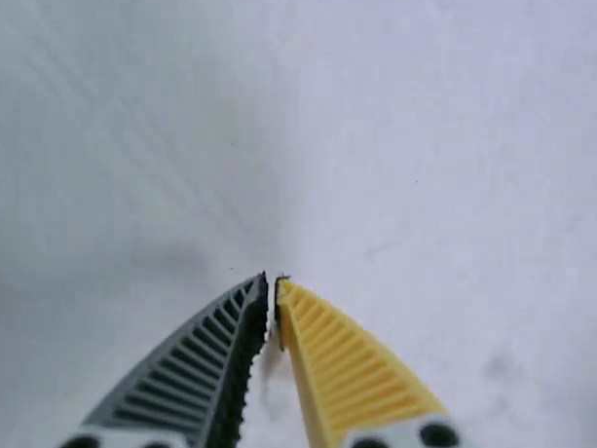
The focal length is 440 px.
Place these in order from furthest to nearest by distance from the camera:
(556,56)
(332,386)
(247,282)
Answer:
(556,56)
(247,282)
(332,386)

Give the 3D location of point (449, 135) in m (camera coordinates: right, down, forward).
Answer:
(0.056, -0.033, 0.163)

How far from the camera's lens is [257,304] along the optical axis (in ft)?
0.389

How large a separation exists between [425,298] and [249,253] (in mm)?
64

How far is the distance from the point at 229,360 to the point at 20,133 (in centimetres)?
10.3

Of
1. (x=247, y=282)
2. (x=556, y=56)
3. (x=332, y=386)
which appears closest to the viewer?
(x=332, y=386)

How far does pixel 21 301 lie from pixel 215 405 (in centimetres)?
8.8

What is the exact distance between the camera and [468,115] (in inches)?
6.48

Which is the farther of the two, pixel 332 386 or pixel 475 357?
pixel 475 357

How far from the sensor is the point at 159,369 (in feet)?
0.297

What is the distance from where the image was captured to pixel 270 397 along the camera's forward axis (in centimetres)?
14.3

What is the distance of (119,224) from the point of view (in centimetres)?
14.3

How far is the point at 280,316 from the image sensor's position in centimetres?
12.2

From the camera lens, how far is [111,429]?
2.95 inches

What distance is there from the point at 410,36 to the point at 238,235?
0.098 metres

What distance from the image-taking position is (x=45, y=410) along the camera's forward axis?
13.6 cm

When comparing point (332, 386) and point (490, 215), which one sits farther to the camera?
point (490, 215)

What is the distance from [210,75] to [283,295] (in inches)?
3.15

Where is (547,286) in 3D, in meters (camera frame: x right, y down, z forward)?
(0.093, 0.024, 0.165)

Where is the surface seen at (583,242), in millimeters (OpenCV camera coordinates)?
(110, 7, 169)

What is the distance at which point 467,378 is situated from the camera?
15.8cm
